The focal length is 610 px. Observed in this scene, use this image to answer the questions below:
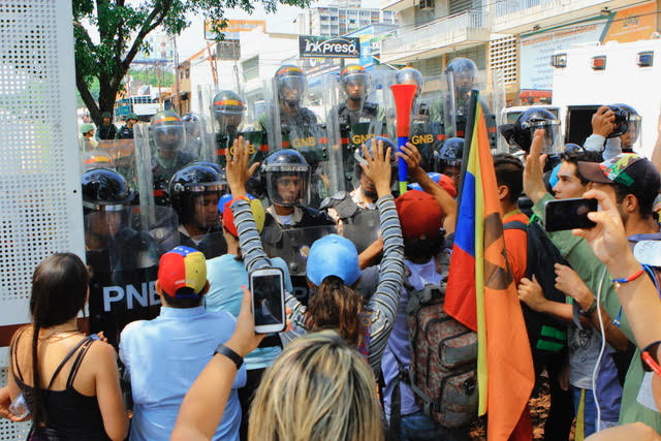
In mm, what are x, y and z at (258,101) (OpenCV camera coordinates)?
(-954, -1578, 8055)

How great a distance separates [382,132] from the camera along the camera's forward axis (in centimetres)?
798

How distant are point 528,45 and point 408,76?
21.9 metres

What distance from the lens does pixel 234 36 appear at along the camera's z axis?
6306cm

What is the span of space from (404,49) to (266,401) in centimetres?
3788

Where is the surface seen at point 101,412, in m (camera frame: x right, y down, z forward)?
(-0.87, 0.73, 2.31)

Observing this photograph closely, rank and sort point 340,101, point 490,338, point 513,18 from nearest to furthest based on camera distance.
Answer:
point 490,338 < point 340,101 < point 513,18

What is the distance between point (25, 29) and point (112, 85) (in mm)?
9962

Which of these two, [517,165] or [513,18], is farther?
[513,18]

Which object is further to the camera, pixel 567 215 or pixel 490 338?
pixel 490 338

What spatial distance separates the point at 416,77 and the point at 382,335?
6.78 m

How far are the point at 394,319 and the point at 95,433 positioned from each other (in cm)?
126

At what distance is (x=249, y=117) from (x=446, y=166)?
3370mm

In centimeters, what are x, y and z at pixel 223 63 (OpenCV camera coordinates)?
(-927, -1362, 5259)

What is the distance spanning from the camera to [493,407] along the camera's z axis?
2.54 meters

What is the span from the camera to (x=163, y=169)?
7.25 m

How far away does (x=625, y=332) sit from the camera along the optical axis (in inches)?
80.7

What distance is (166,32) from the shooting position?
12289mm

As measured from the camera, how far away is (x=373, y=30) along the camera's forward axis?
45.2m

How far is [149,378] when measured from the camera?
96.4 inches

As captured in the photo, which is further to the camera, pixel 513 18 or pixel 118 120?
pixel 118 120

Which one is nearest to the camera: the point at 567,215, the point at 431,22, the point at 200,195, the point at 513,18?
the point at 567,215

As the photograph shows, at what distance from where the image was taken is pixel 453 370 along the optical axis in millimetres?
2582
